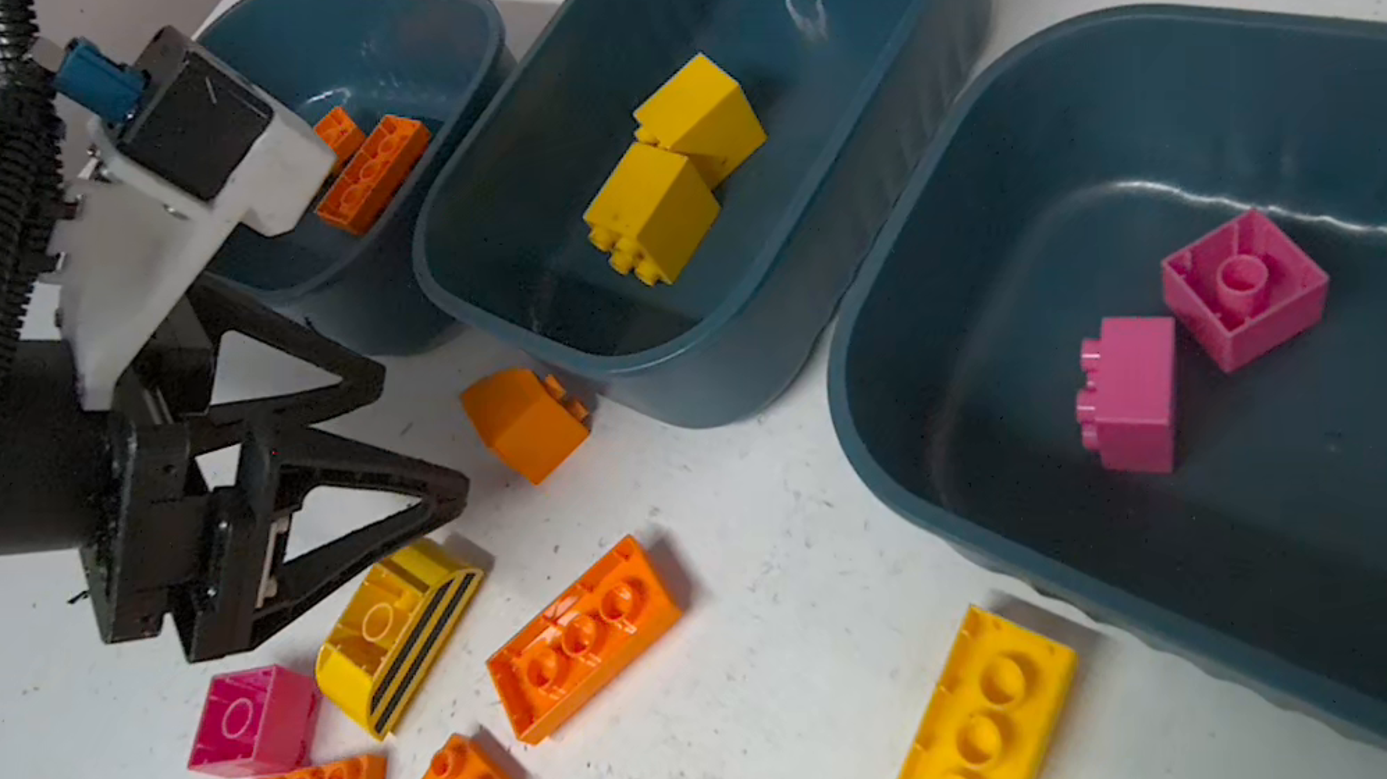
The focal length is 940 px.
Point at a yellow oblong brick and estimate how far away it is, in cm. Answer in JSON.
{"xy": [982, 750], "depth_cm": 25.2}
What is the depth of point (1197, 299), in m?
0.271
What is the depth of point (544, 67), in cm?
39.1
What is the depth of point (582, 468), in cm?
36.1
